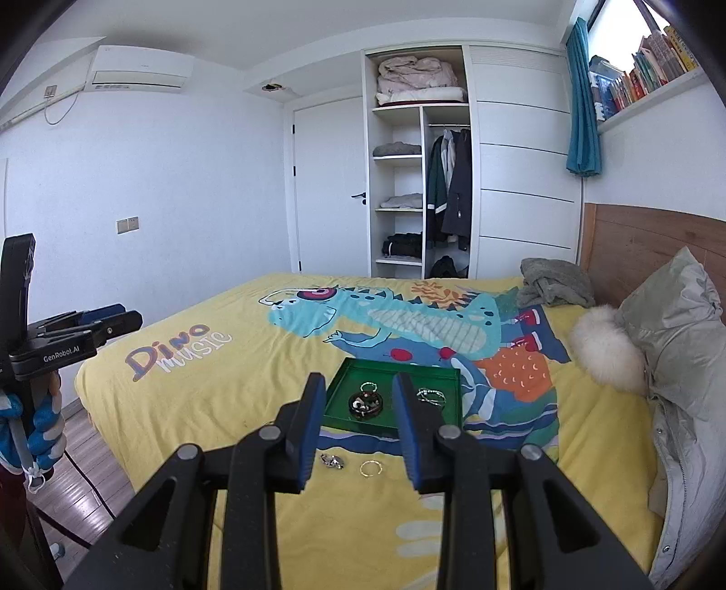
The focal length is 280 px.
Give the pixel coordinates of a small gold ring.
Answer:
(370, 467)

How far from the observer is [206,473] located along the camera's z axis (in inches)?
2.50

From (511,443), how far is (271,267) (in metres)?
2.673

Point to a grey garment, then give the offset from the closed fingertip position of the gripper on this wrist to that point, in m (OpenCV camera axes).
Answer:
[553,282], offset (0.705, -0.123, 0.704)

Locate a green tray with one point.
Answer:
[336, 410]

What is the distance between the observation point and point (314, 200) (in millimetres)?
2631

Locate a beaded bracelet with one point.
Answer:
[431, 395]

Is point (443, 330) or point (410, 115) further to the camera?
point (410, 115)

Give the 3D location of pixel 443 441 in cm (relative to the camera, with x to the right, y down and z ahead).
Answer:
(2.5, 4.1, 7.4)

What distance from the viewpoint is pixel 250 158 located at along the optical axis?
7.158 feet

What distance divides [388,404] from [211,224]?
2.058 meters

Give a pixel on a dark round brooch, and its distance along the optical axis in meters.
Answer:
(364, 403), 0.582 meters

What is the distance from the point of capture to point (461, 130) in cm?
157.3

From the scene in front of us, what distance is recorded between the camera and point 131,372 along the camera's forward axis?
647 millimetres

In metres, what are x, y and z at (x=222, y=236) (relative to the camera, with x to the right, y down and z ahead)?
(-1.150, -0.583, 2.090)

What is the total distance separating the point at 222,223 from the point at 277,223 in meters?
0.714

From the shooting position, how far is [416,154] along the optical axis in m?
1.659

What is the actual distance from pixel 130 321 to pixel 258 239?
2.517m

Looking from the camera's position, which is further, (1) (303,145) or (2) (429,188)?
(1) (303,145)

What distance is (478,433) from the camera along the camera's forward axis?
47.6 cm

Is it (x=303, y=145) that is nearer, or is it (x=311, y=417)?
(x=311, y=417)

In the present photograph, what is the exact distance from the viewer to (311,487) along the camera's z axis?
1.326 ft
